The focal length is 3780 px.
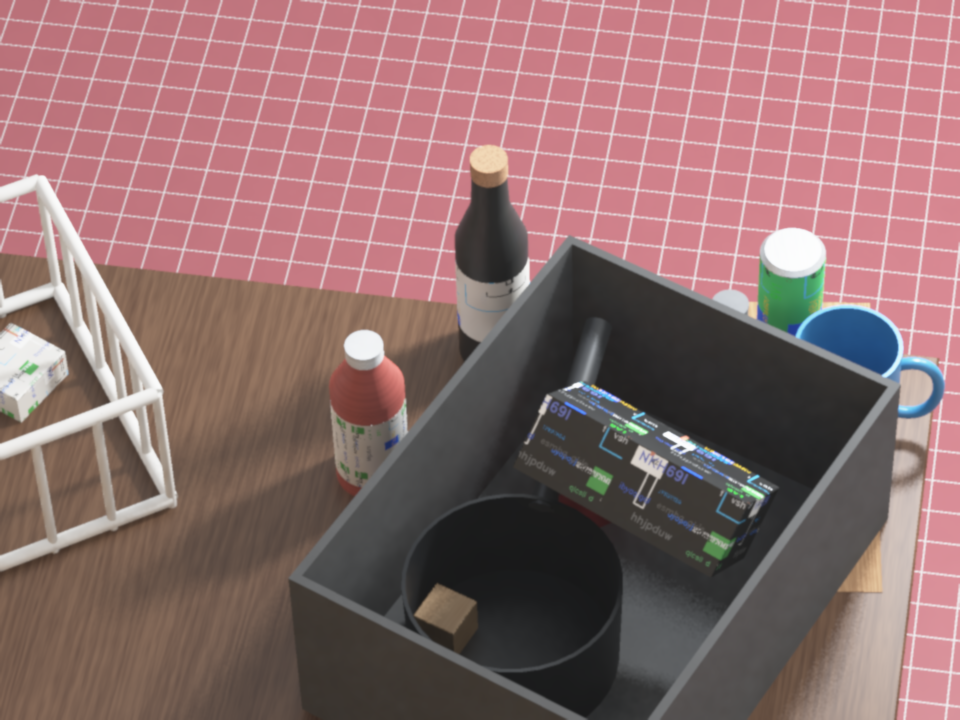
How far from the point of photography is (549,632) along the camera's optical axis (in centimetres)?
297.2

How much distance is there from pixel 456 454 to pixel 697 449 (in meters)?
0.20

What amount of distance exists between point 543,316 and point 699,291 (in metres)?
1.03

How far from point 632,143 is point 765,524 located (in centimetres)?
120.1

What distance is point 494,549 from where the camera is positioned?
299.1 cm

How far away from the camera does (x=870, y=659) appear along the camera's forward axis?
295.7 centimetres

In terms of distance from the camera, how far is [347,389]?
9.786ft

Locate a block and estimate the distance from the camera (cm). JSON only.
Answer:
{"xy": [448, 618], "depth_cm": 293.8}

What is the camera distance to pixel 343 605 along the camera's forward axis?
279.1 centimetres

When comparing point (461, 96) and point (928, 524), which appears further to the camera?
point (461, 96)

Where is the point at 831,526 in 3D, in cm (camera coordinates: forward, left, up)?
(290.7, -27.0, -12.8)

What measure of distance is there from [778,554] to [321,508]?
434 millimetres

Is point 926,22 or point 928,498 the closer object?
point 928,498

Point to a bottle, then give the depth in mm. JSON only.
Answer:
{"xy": [365, 410], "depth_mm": 2985}

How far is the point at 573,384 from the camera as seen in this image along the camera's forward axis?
2.99m

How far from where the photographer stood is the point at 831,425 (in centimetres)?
298.8

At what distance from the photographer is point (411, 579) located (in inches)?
115.16

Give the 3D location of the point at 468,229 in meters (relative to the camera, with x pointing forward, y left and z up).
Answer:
(3.039, 0.009, 0.105)

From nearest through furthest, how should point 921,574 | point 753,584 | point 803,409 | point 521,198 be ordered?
point 753,584 < point 803,409 < point 921,574 < point 521,198
